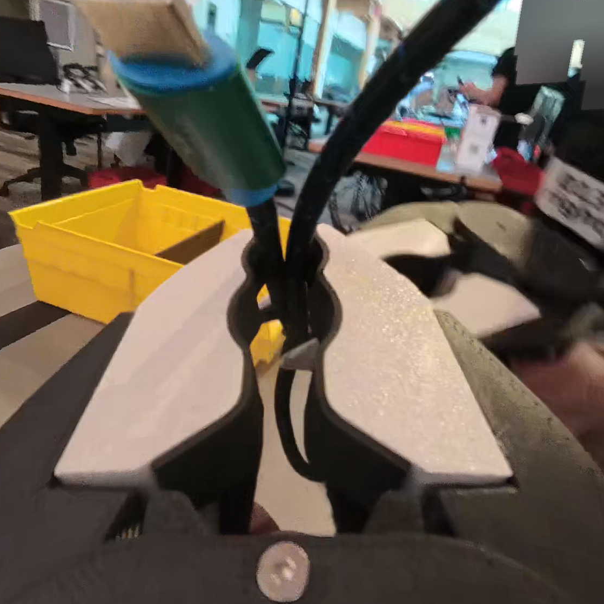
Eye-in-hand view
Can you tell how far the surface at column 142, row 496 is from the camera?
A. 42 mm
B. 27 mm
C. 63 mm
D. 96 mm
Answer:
C. 63 mm
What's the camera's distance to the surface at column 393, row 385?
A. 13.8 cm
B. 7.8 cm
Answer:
B. 7.8 cm
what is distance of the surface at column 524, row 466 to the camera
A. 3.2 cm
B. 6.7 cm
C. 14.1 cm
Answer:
B. 6.7 cm
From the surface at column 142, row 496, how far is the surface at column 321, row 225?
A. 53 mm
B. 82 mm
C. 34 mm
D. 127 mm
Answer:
B. 82 mm
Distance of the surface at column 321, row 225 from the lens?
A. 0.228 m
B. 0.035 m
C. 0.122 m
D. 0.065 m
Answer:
C. 0.122 m
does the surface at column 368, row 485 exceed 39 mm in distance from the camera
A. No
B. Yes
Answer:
B. Yes
